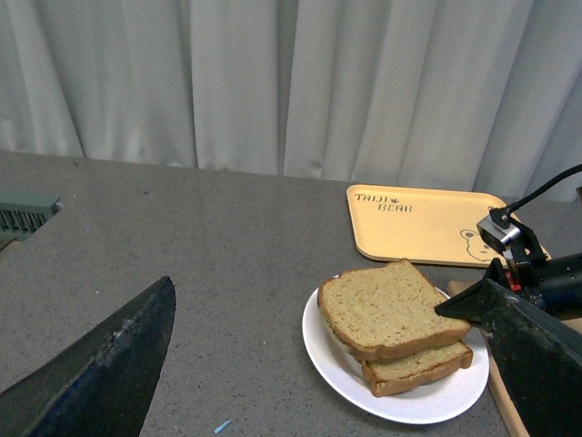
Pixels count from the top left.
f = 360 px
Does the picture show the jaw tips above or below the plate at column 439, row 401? above
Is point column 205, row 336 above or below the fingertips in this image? below
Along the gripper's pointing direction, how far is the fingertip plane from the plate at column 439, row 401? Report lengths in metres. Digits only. 0.134
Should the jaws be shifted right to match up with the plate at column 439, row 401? yes
